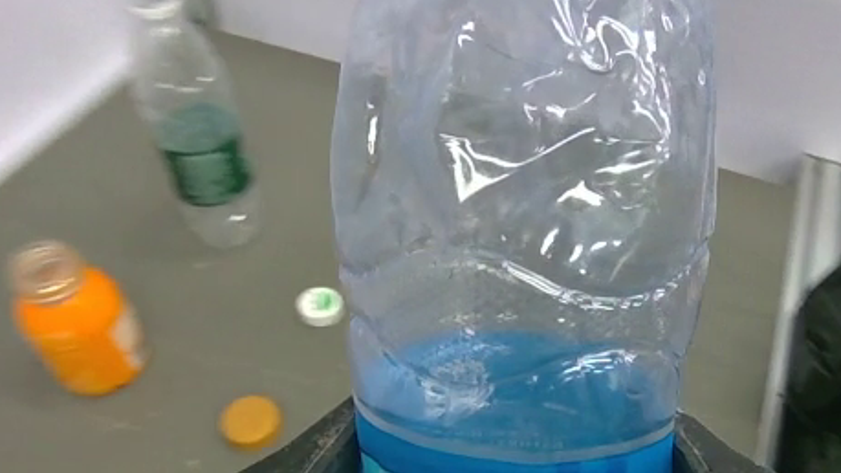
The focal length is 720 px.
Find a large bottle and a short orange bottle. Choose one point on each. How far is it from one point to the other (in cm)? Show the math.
Large bottle: pixel (180, 87), depth: about 49.4 cm
Short orange bottle: pixel (76, 316), depth: about 46.8 cm
Offset in the image plane: about 16.9 cm
Depth offset = 49.4 - 46.8 = 2.6 cm
Distance = sqrt(offset in the image plane^2 + depth offset^2) = sqrt(16.9^2 + 2.6^2) = 17.1 cm
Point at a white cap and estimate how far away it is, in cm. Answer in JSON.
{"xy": [319, 305], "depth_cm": 57.9}
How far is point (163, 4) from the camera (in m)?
0.463
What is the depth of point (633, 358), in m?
0.095
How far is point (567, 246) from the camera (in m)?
0.092
